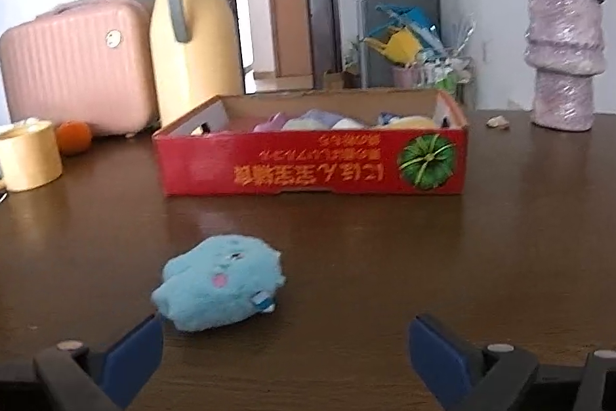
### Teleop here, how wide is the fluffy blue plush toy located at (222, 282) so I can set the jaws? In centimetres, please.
Around 8.5 centimetres.

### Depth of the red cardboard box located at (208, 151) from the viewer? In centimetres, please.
Around 50.8 centimetres.

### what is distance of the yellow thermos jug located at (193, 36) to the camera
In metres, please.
Around 0.687 metres.

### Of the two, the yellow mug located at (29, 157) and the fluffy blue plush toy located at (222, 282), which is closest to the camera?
The fluffy blue plush toy.

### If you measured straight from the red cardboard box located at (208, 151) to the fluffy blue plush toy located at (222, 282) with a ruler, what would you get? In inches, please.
Around 9.2 inches.

